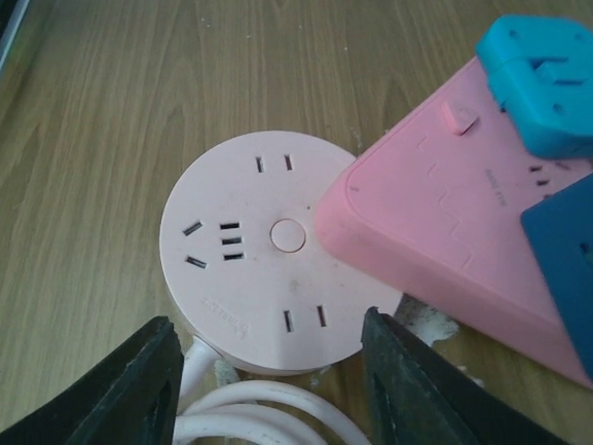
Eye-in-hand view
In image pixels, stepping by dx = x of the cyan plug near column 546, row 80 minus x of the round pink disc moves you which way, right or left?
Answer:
Right
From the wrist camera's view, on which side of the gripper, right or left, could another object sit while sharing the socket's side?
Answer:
Right
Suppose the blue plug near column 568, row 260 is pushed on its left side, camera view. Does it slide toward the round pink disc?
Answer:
No
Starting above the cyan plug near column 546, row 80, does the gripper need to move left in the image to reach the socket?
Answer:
Yes
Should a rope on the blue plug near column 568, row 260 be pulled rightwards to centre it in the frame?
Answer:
No
